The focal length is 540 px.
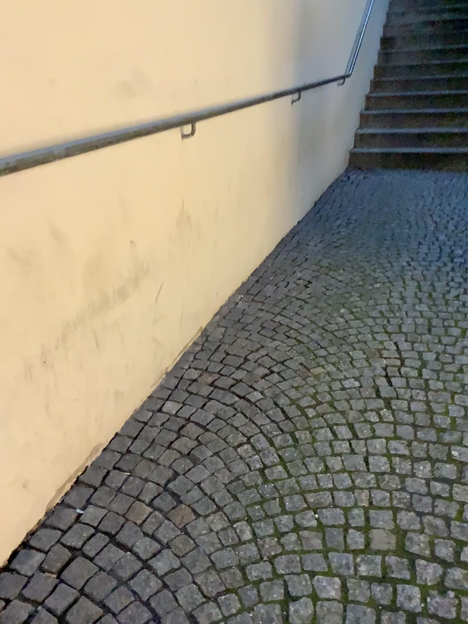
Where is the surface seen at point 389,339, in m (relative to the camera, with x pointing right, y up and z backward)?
(0.64, -0.11, -2.22)

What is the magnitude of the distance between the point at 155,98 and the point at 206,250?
712 mm

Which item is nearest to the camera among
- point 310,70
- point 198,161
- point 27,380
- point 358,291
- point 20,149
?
point 20,149

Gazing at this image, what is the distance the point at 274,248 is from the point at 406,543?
2187 mm

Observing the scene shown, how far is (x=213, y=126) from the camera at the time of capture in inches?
89.1

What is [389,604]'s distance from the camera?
1.15m

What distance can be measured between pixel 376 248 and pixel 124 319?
2005 mm

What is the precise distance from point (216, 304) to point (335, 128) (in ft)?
9.89

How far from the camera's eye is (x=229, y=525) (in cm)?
135

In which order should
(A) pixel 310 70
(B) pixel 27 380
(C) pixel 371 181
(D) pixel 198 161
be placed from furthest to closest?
(C) pixel 371 181 > (A) pixel 310 70 > (D) pixel 198 161 > (B) pixel 27 380

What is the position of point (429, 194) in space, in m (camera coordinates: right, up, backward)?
(1.59, 0.95, -4.37)

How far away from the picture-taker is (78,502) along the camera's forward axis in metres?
1.43

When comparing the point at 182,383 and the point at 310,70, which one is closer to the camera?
the point at 182,383

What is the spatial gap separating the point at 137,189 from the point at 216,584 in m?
1.15

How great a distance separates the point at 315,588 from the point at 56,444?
73 cm

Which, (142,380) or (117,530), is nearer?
(117,530)

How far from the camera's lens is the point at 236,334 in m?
2.29

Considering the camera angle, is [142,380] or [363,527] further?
[142,380]

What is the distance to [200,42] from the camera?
6.66 feet

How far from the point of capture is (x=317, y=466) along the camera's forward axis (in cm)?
153

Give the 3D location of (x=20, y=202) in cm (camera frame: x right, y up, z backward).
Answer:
(-48, 25, -121)

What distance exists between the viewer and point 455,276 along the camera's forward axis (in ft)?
9.20

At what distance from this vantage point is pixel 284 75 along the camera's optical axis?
3.16m
